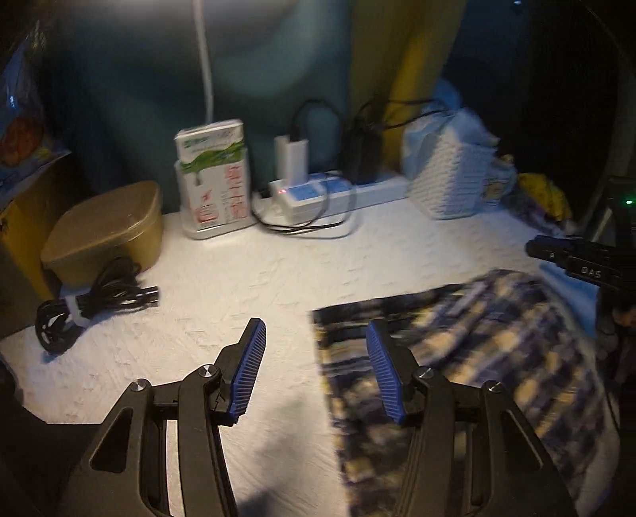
distance camera to the tabletop at (223, 286) (centimeters) = 21.2
the point at (384, 332) depth (from camera) (centimeters) = 10.1
tan lidded oval box (x, y) = (107, 231)
lens-to-green-and-white milk carton distance (centimeters) = 22.1
the point at (460, 177) or the point at (212, 191) farther away = point at (460, 177)
